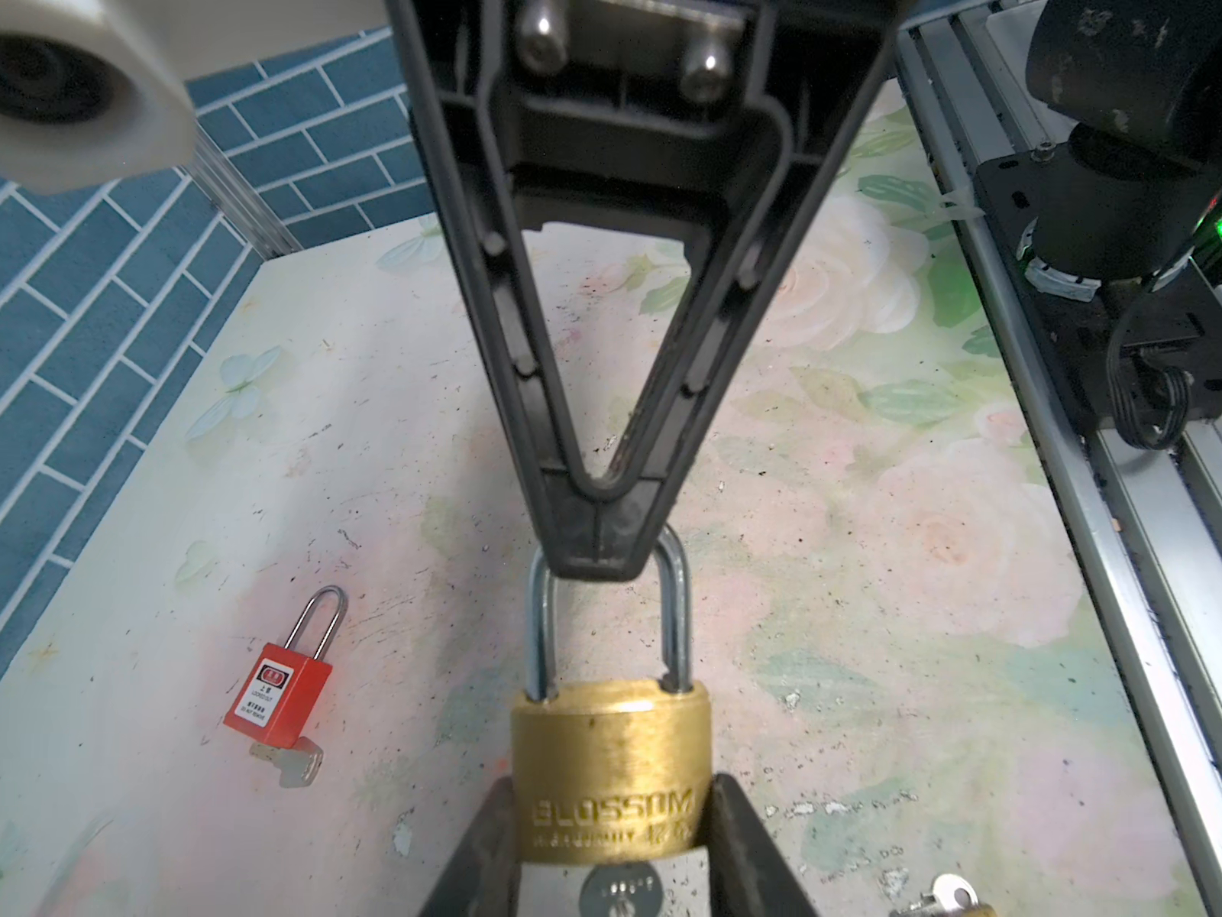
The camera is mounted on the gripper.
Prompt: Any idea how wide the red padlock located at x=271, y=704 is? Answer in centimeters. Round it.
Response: I'd estimate 4 centimeters.

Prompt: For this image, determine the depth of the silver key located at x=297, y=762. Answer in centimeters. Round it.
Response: The silver key located at x=297, y=762 sits about 29 centimeters away.

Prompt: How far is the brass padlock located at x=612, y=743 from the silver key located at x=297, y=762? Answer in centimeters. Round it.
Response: Best guess: 28 centimeters.

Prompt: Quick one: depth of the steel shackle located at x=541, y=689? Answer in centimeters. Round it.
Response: Close to 9 centimeters.

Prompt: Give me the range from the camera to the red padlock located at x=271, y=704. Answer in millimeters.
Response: Close to 288 millimeters.

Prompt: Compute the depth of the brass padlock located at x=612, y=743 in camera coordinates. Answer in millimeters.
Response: Close to 87 millimeters.

